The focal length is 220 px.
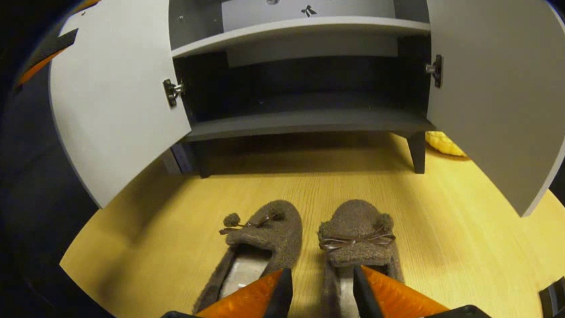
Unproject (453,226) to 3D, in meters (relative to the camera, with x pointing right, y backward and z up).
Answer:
(0.253, -0.229, -0.110)

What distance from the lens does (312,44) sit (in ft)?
1.651

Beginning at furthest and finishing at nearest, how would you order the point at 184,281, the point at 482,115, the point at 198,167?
the point at 198,167, the point at 184,281, the point at 482,115

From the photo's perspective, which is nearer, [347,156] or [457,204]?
[457,204]

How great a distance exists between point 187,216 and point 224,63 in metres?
0.459

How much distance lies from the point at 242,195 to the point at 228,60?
17.70 inches

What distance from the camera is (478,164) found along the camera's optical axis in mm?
166

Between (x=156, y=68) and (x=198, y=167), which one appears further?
(x=198, y=167)

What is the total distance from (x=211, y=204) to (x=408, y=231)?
1.139 feet

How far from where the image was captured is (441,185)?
32.0cm

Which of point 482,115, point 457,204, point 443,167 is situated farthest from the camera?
point 443,167

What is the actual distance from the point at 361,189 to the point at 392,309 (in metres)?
0.300

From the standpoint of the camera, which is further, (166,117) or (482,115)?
(166,117)

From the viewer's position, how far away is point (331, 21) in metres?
0.256

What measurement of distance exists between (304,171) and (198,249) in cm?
26.8

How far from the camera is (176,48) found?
353mm

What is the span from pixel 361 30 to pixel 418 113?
21.8 cm

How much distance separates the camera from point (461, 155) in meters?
0.376

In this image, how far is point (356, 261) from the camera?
155mm

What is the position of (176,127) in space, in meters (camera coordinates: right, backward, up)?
(-0.205, -0.372, 0.071)

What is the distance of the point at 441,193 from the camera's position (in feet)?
0.989

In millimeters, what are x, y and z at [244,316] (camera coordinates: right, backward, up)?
(-23, -78, -86)

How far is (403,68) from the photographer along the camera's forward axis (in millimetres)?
413
